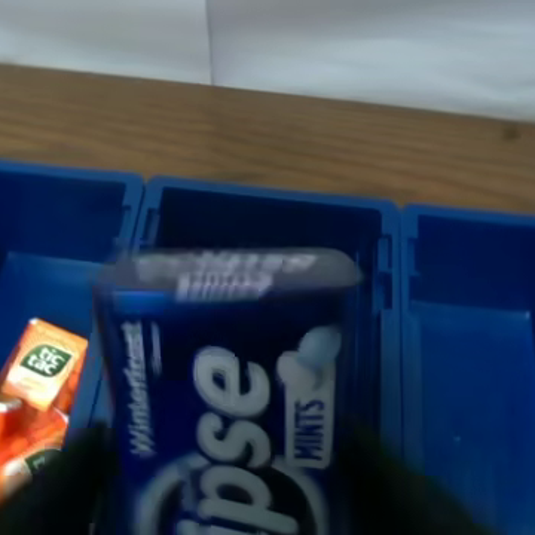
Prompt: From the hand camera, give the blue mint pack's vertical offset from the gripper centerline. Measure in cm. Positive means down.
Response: -1.9

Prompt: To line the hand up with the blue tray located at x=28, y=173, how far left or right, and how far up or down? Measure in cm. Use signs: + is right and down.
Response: [-8.6, -1.5]

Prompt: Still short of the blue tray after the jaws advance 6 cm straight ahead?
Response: yes

